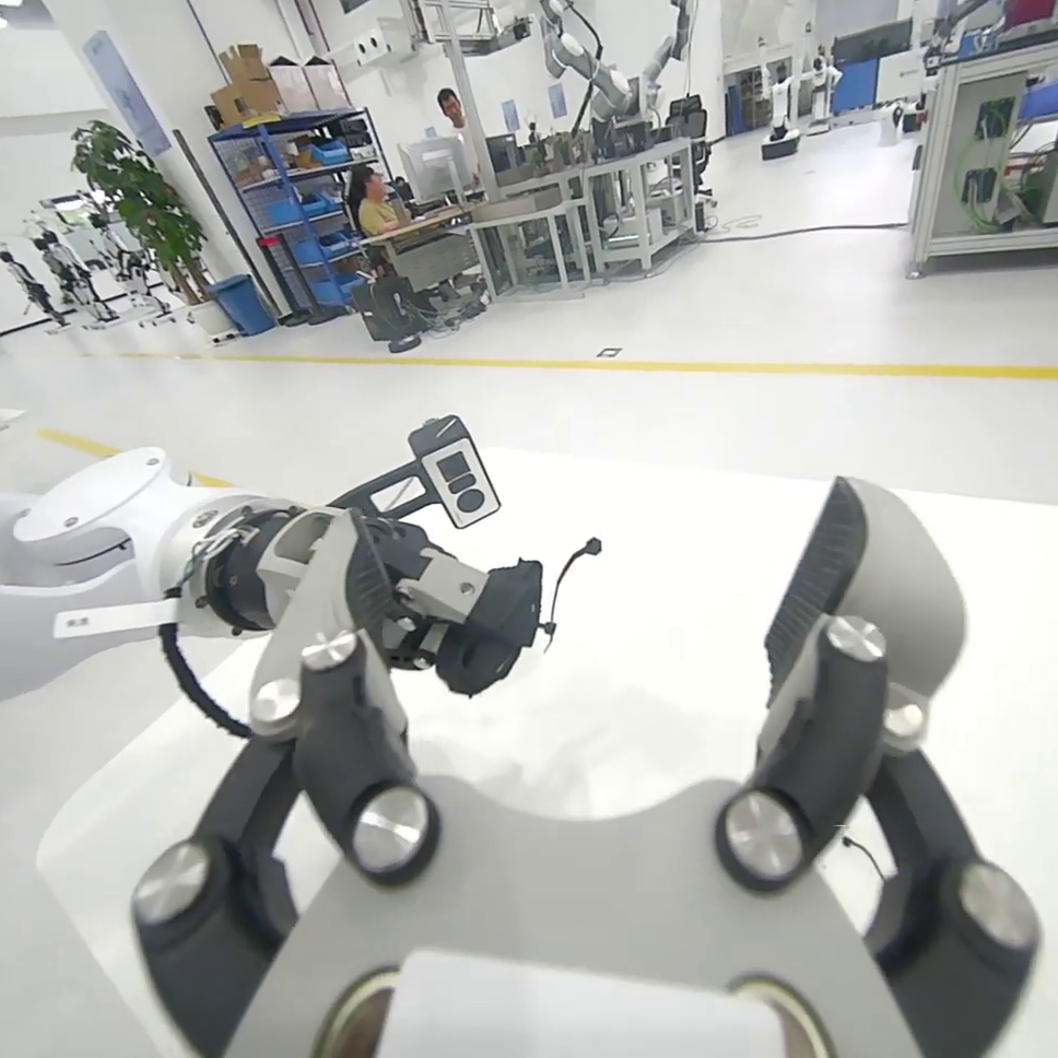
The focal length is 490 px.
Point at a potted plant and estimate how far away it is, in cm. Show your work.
Position in the image: (109, 162)
Edge pixels: (128, 227), (174, 189)
Size in pixels = √((174 - 128)² + (227 - 189)²) = 60 px
Physical size ≈ 53.1 cm
Depth = focal length · physical size / size in pixels = 490 · 53.1 / 60 = 433.6 cm
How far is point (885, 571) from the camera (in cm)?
7.7
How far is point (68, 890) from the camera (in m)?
0.350
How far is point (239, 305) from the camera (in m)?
4.743
